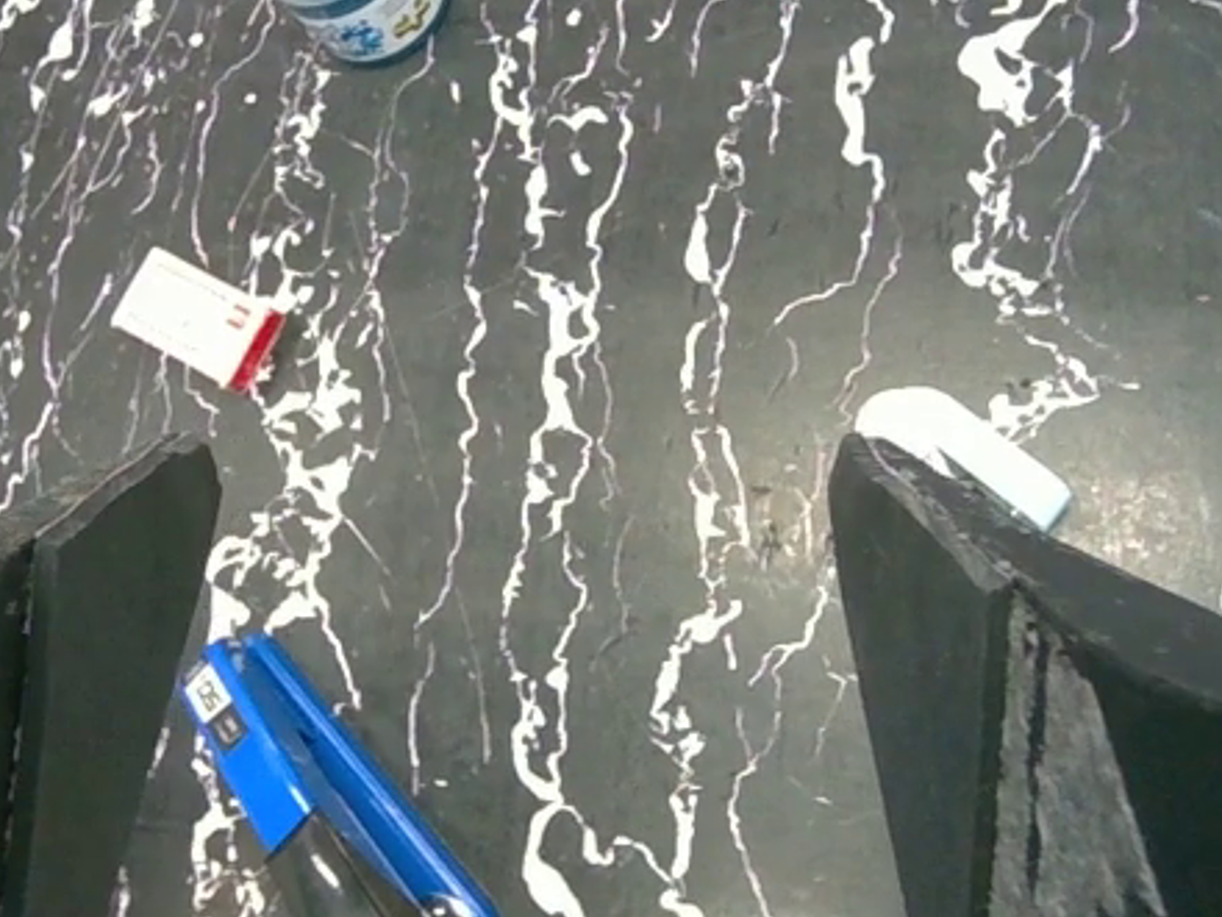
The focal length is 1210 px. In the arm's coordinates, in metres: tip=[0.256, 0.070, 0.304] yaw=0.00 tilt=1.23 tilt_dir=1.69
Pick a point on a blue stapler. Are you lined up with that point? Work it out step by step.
Blue stapler: pixel (390, 910)
Going straight down, the gripper lands at: (819, 633)
Gap right in the picture ≈ -0.145 m
Gap up in the picture ≈ -0.086 m
Picture right, in the arm's axes = (cos(yaw), sin(yaw)) = (cos(0.00), sin(0.00)) = (1.000, 0.000)
Picture up, in the arm's axes = (-sin(yaw), cos(yaw)) = (0.000, 1.000)
Move = gap right × picture right + gap up × picture up = -0.145 × (1.000, 0.000) + (-0.086) × (0.000, 1.000) = (-0.145, -0.086) m
New position = tip + move = (0.256, 0.070) + (-0.145, -0.086) = (0.111, -0.016) m
Length of the move = √((-0.145)² + (-0.086)²) = 0.169 m
Lined up (within 0.02 m)? 0.169 ≥ 0.02, so no
